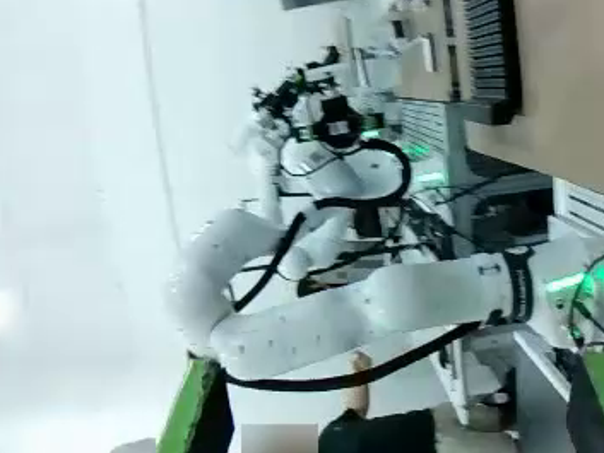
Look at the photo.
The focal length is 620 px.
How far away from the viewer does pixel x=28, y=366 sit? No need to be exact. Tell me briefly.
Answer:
Relative to the camera, pixel x=28, y=366 sits at a depth of 18 ft.
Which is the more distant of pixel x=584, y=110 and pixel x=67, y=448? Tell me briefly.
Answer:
Checking pixel x=584, y=110 against pixel x=67, y=448, the farther from the camera turns out to be pixel x=67, y=448.
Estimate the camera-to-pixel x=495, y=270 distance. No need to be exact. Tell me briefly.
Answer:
From the lens, pixel x=495, y=270 is about 3 ft away.
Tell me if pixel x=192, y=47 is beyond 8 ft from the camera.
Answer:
yep
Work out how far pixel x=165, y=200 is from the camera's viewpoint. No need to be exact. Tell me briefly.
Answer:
Pixel x=165, y=200 sits 18 ft from the camera.
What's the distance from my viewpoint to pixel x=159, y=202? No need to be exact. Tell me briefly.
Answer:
The estimated depth of pixel x=159, y=202 from the camera is 18 ft.
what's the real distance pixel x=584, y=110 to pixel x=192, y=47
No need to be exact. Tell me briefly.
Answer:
Pixel x=584, y=110 and pixel x=192, y=47 are 16 ft apart.
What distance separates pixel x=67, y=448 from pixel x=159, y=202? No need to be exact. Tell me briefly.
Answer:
The distance separating pixel x=67, y=448 and pixel x=159, y=202 is roughly 8 ft.
